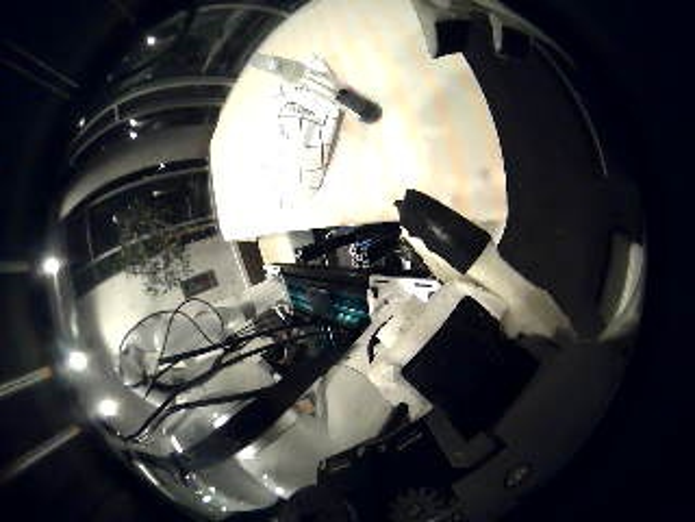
Which has more distance from the camera: the point near (309, 142) or the pale table near (435, 142)?

point near (309, 142)

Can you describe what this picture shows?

A fisheye view of a pale tabletop holding a white item with dark lines and a dark-ended object, with robot hardware and loose black cables in front and a dim room with bright lights around it.

What distance is there between the pale table near (435, 142) and the point near (309, 142), in centimetres? Leave out the unit.

25.1

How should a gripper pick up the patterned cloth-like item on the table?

Pinch a raised fold gently and lift slowly, taking care not to drag the object lying across it.

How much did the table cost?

The photo can't tell us that.

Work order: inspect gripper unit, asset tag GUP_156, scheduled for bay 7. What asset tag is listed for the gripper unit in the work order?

GUP_156

Depth reading at the spot at (448, 177), in centimetres? Leave out the unit.

22.8

